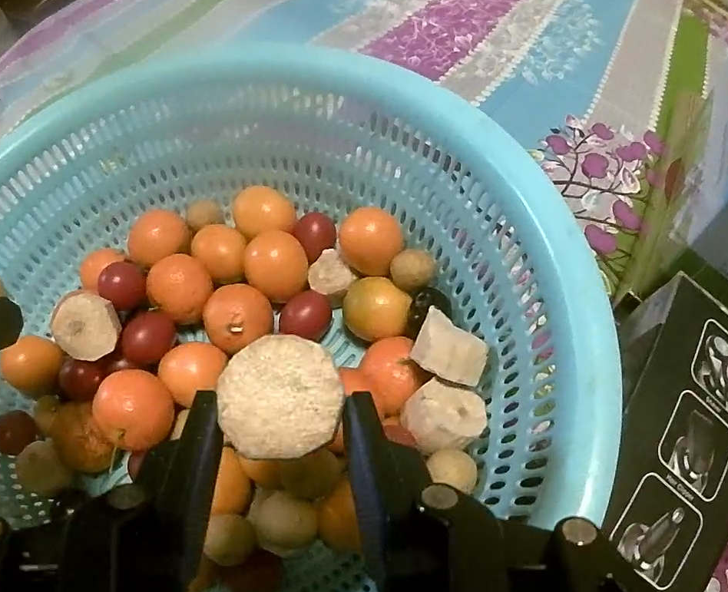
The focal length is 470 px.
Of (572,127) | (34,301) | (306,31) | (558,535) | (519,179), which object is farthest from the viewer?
(306,31)

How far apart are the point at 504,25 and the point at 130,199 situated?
368mm

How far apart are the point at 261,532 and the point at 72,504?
0.109m

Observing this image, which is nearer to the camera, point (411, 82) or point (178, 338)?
point (411, 82)

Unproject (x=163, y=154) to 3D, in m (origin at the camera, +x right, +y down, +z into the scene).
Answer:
(-0.122, -0.089, 0.266)

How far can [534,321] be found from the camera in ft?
0.587

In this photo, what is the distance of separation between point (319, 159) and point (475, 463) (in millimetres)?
183

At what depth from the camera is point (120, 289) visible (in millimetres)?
238

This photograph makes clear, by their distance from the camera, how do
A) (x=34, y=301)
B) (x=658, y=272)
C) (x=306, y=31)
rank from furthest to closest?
(x=306, y=31) → (x=34, y=301) → (x=658, y=272)

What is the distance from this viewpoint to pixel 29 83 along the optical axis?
1.254 ft

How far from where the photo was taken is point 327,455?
193 mm

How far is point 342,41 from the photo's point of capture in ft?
1.228

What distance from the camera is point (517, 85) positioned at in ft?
1.140

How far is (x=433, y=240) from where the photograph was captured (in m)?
0.244

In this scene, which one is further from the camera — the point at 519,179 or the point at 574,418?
the point at 519,179

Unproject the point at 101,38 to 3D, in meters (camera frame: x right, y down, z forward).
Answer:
(-0.281, -0.295, 0.413)

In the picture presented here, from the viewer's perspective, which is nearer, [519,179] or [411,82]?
[519,179]

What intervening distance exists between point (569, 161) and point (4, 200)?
37.6 cm

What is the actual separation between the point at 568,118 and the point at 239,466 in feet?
1.099

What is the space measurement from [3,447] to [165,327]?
0.411ft

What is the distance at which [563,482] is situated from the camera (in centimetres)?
13.1

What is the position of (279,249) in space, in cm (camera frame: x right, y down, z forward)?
(-4.7, -2.6, 25.7)

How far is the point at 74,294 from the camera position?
0.729 feet
